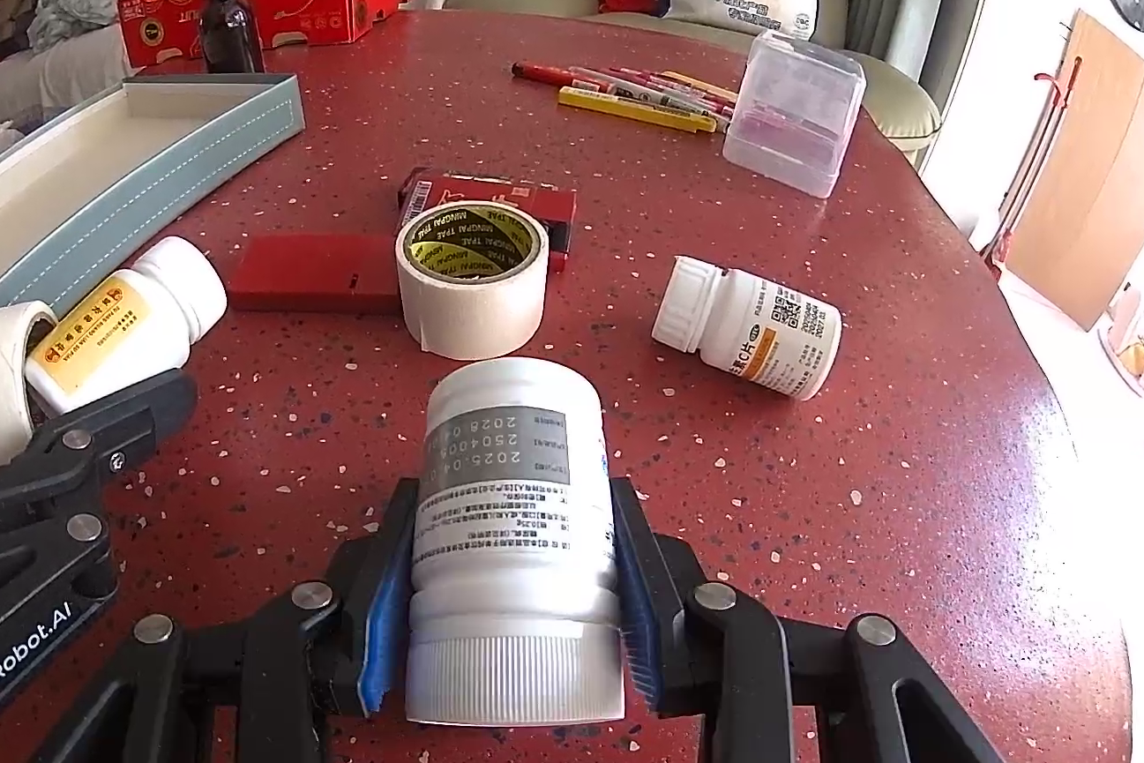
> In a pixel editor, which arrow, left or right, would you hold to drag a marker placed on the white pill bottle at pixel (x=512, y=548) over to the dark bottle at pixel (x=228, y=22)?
left
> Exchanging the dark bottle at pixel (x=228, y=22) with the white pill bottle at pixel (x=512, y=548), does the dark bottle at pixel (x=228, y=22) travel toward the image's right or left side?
right
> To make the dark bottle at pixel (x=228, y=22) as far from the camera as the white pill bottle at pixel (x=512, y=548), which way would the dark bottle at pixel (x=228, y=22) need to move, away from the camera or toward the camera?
toward the camera
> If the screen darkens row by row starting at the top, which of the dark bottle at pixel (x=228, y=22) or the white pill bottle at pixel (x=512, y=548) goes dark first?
the dark bottle
